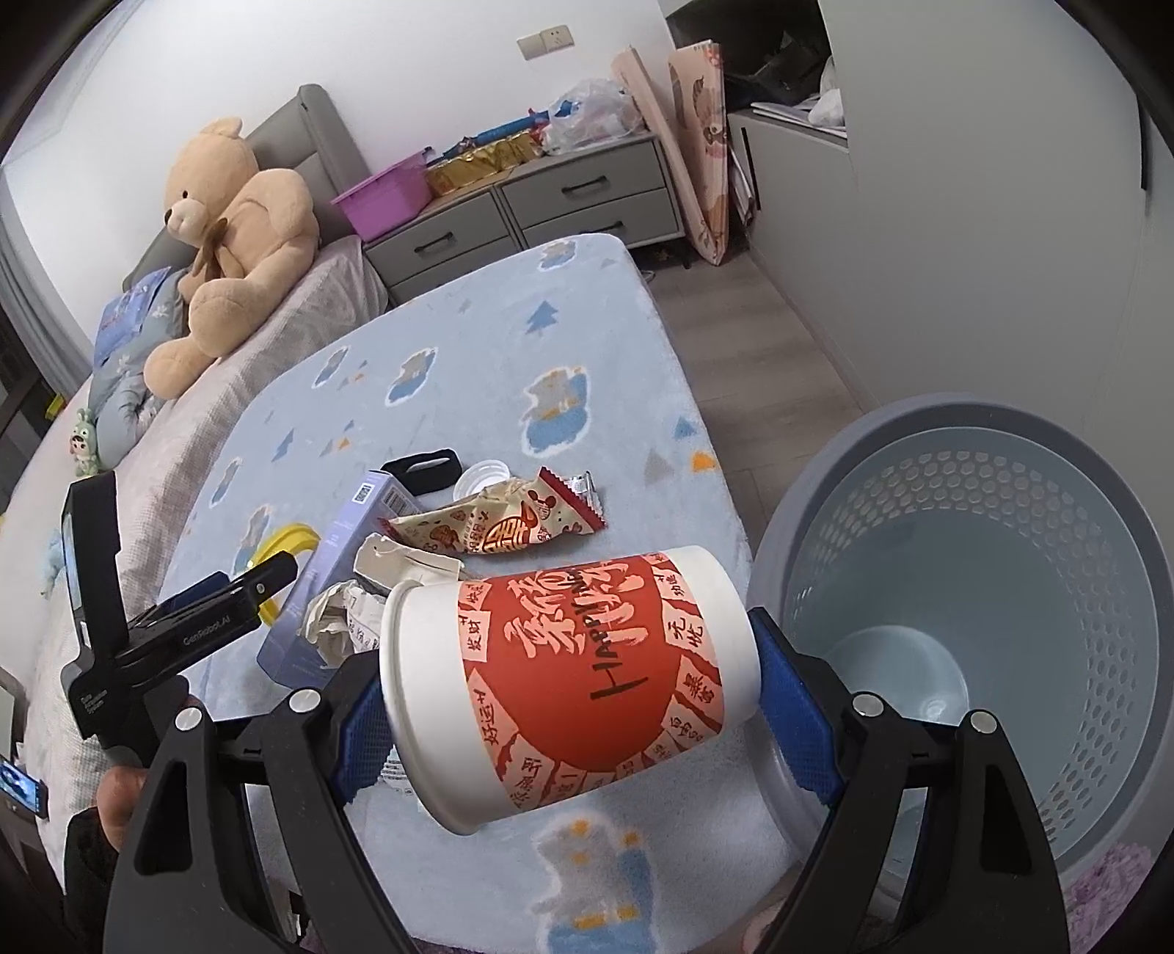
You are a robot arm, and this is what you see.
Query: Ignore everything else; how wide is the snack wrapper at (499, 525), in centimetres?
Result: 3.8 cm
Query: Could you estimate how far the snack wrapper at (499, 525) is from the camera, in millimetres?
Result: 248 mm
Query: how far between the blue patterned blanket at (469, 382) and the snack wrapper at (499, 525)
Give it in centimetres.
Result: 18.3 cm
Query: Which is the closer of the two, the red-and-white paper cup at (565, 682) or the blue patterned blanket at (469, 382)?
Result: the red-and-white paper cup
